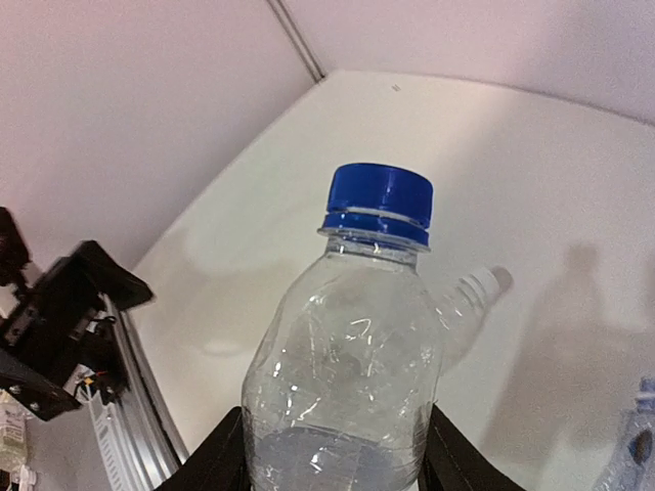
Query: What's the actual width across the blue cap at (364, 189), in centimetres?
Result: 1.8
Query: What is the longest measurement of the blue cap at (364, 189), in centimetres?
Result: 3.0
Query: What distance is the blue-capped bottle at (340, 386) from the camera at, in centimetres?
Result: 7.5
